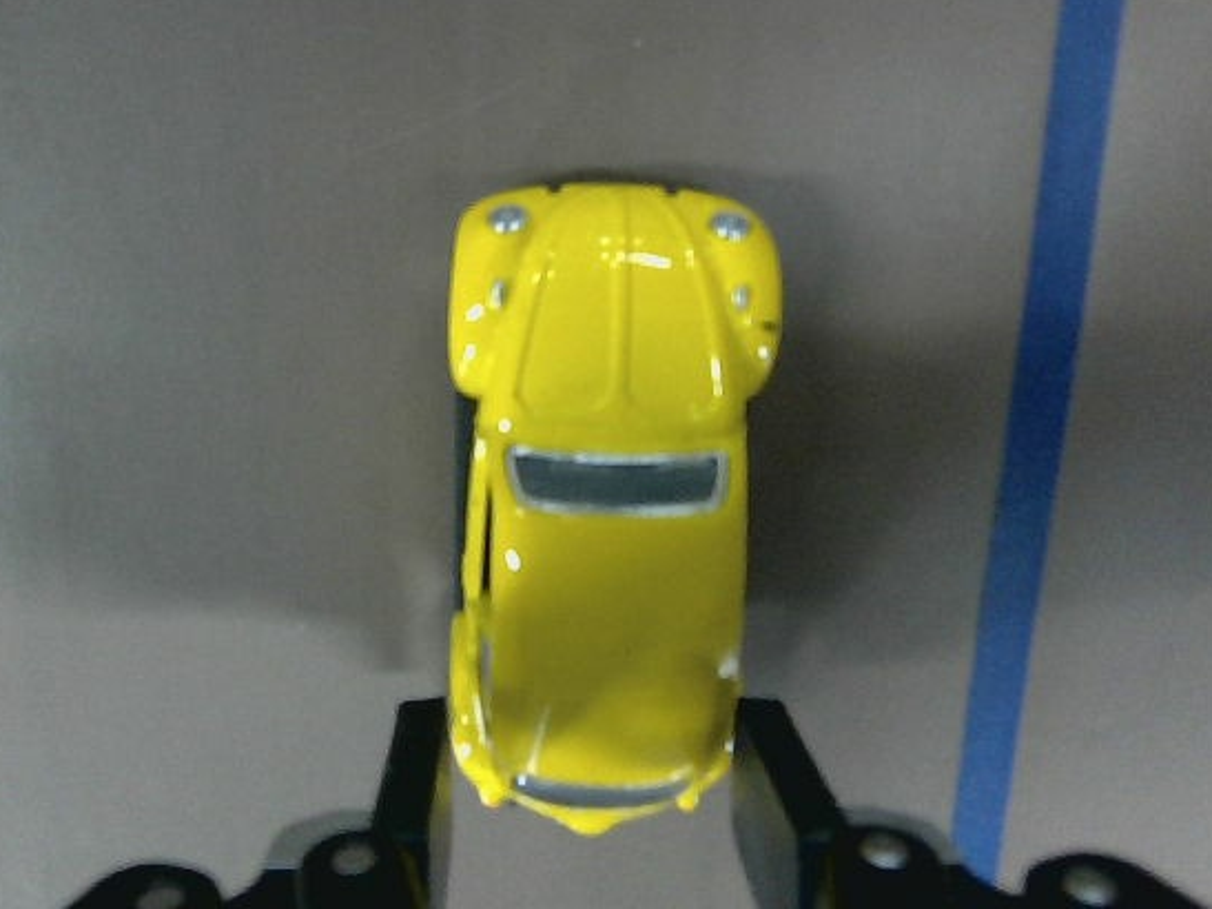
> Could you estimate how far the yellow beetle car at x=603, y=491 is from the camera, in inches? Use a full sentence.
In this image, the depth of the yellow beetle car at x=603, y=491 is roughly 5.3 inches.
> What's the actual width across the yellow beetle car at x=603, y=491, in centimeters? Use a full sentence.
The estimated width of the yellow beetle car at x=603, y=491 is 3.9 centimeters.
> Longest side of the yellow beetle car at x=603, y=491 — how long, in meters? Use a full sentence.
At full length, the yellow beetle car at x=603, y=491 measures close to 0.091 meters.
